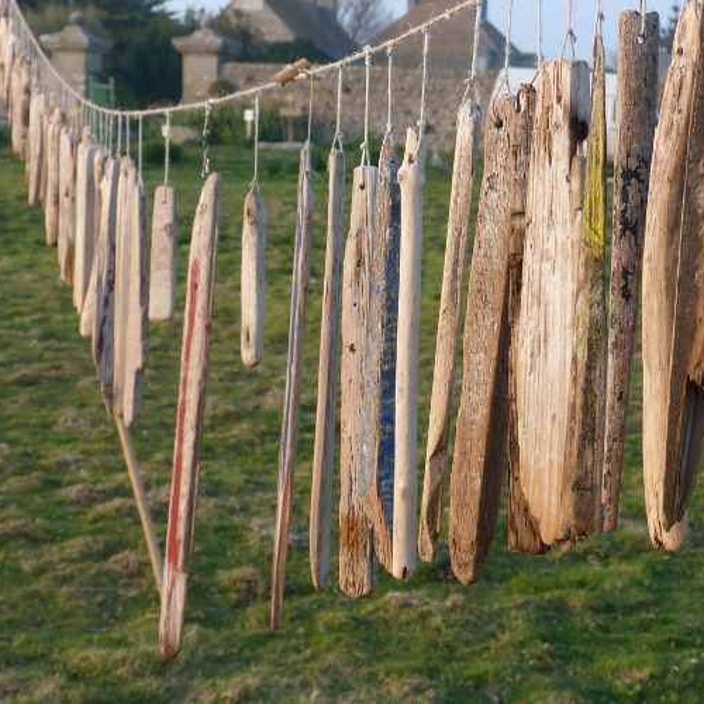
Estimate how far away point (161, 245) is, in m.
3.523
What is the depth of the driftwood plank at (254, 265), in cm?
307.0
